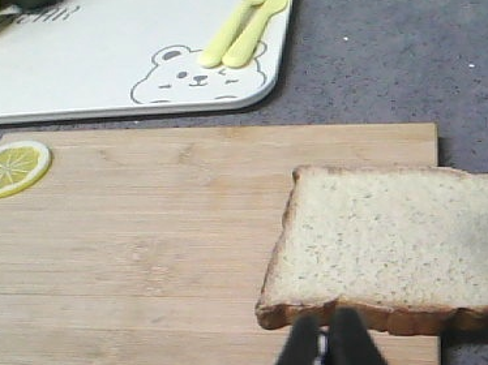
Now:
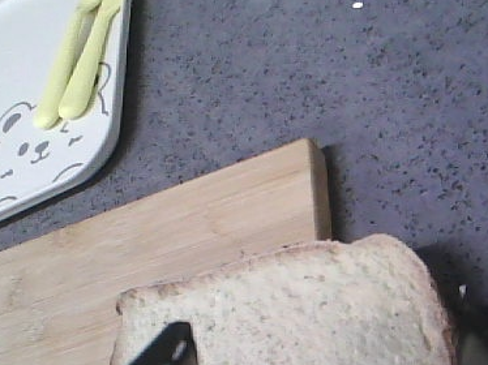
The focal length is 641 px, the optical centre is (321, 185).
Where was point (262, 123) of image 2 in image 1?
[390, 112]
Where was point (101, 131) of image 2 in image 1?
[257, 81]
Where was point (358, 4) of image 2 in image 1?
[472, 65]
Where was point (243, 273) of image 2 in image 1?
[394, 174]
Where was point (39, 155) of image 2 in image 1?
[197, 83]
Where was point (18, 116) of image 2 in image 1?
[178, 53]
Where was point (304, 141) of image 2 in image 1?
[432, 124]
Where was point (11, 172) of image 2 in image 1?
[169, 86]
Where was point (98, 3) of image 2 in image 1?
[261, 2]
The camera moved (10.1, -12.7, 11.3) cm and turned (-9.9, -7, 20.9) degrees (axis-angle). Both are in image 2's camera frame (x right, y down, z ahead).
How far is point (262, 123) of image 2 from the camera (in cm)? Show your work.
Same point in image 1: (390, 112)
Lens distortion: small
Corrected for the turn = (390, 112) rotated by (9.9, 7, -20.9) degrees = (420, -40)
Shift in y = -40 − 123 = -163 px
Pixels from centre = -40 − 185 = -225 px
Depth = (focal length × move down − pixels from centre × move ahead) ÷ shift = (641 × (-12.7) − (-225) × 11.3) ÷ (-163) = (-8140.7 − (-2542.5)) ÷ (-163) = -5598.2 ÷ (-163) = 34.3 cm
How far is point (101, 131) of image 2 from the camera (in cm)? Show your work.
Same point in image 1: (257, 81)
Lens distortion: small
Corrected for the turn = (257, 81) rotated by (9.9, 7, -20.9) degrees = (279, -16)
Shift in x = 279 − 101 = 178 px
Pixels from centre = 279 − 321 = -42 px
Depth = (focal length × move right − pixels from centre × move ahead) ÷ shift = (641 × 10.1 − (-42) × 11.3) ÷ 178 = (6474.1 − (-474.6)) ÷ 178 = 6948.7 ÷ 178 = 39.0 cm
